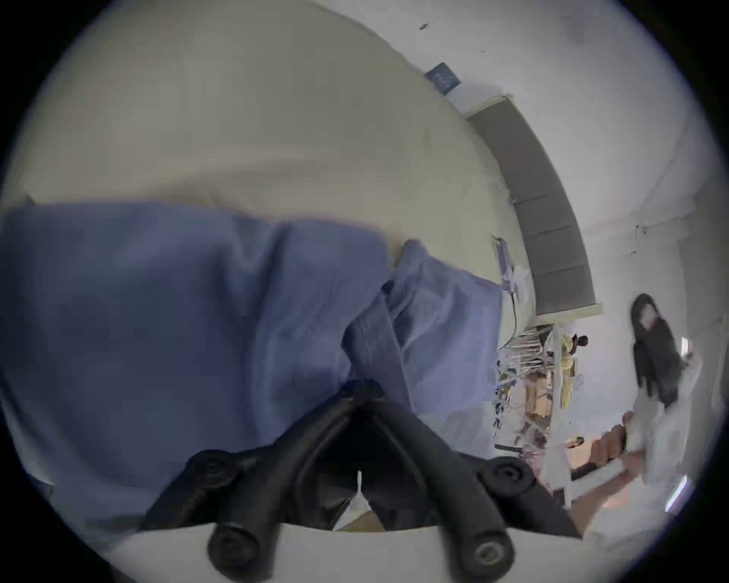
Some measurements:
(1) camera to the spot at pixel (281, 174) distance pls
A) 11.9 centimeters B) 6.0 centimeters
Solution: A
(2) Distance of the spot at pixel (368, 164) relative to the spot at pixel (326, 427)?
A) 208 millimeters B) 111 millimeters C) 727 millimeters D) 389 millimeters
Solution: A
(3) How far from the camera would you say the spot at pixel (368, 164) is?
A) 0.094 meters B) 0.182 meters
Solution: B
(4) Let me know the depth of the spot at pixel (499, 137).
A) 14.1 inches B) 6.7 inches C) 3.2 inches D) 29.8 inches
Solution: D
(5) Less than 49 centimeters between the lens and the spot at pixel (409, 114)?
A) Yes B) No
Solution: A
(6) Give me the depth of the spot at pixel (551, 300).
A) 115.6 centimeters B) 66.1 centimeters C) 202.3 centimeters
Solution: B
